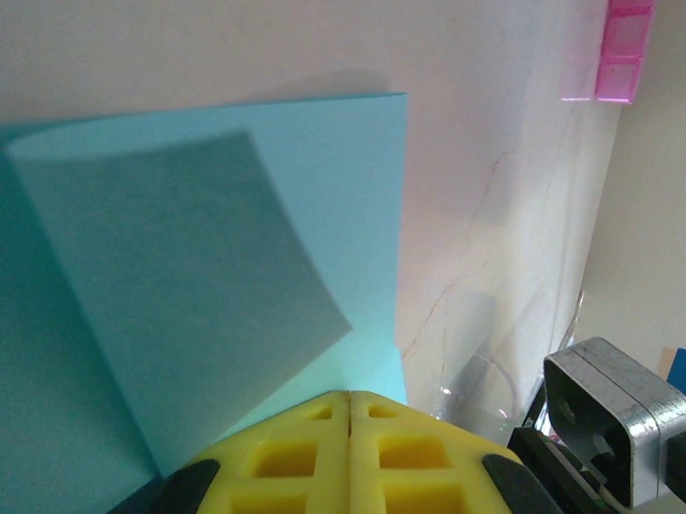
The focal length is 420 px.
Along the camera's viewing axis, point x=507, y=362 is 25.7 centimeters out.
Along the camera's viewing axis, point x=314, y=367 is 8.8 centimeters out.
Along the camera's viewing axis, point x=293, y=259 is 7.5 centimeters out.
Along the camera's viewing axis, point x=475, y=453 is 6.4 centimeters out.
